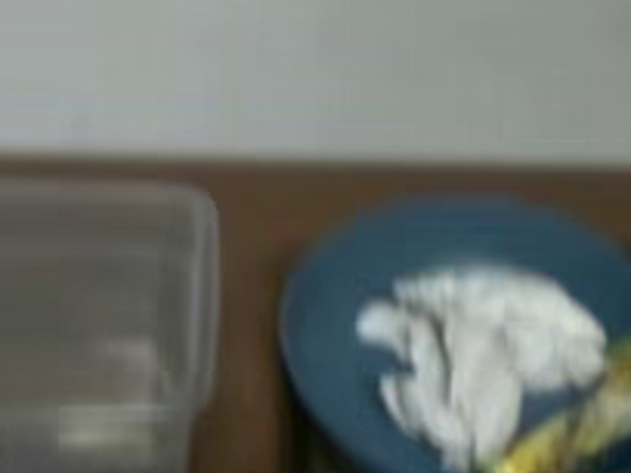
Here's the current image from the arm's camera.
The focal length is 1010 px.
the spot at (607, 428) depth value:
18.1 inches.
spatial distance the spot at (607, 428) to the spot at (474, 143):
10.3 inches.
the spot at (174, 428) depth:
15.8 inches.
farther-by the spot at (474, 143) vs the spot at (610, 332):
5.8 inches.
